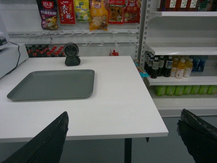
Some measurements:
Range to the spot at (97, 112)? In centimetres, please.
Roughly 48.1 cm from the viewpoint.
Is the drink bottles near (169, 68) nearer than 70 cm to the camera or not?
Nope
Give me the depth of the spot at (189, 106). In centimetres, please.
Maybe 137.4 cm.
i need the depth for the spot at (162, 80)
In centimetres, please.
It's about 131.2 cm away.
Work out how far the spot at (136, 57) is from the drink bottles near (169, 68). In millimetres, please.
It's about 377 mm.
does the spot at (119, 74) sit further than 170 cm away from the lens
Nope
